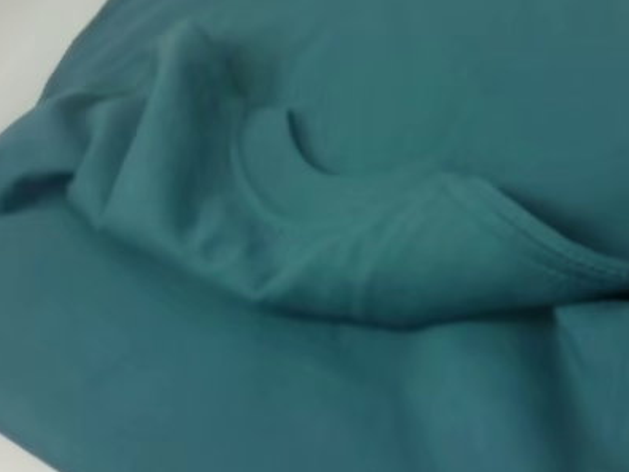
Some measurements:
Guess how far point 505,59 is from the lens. 362 millimetres
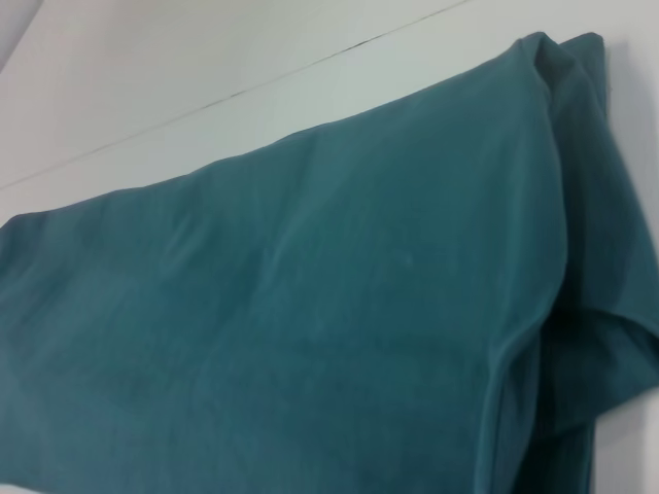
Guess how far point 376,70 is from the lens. 396 millimetres
